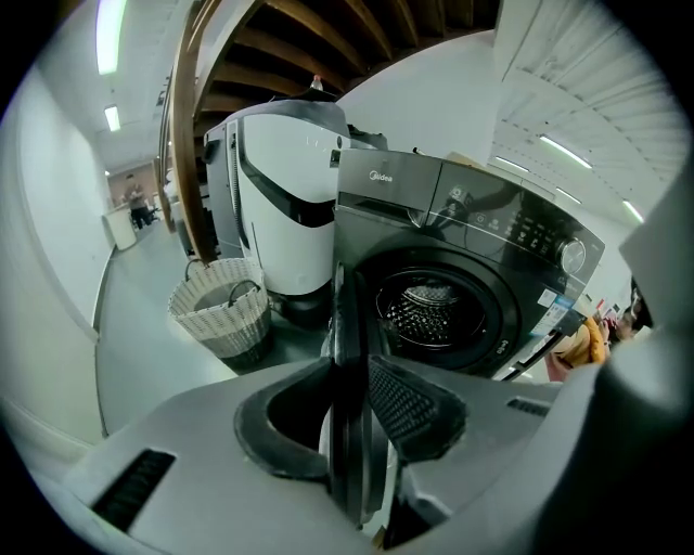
Q1. Depth to the woven basket, please. Roughly is fine. Tell me briefly. Don't guess: give 'not visible' if it isn't shown.
A1. That's 47 centimetres.

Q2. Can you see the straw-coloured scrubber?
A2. No

Q3. At which pixel can you see a washing machine, and how far away, in centimetres? Don't guess: give 'not visible' if it isn't shown.
A3. (476, 249), 25 centimetres

Q4. What's the 3D distance point (447, 138) to point (213, 234)? Roughly is fine. Tell me briefly.
A4. About 222 centimetres.

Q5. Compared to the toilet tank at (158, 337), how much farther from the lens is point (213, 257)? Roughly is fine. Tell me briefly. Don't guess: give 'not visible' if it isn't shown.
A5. not visible

